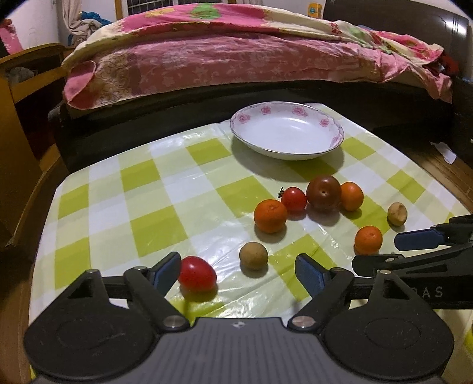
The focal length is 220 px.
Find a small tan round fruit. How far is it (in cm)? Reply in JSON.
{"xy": [253, 253], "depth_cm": 18.9}
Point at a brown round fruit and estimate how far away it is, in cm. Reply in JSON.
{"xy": [324, 191], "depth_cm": 22.1}
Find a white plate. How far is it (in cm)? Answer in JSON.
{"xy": [278, 130], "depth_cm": 36.7}
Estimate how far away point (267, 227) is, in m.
0.216
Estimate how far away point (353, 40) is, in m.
0.456
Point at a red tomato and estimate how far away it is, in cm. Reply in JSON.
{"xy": [197, 276], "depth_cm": 16.9}
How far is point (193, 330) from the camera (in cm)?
5.7
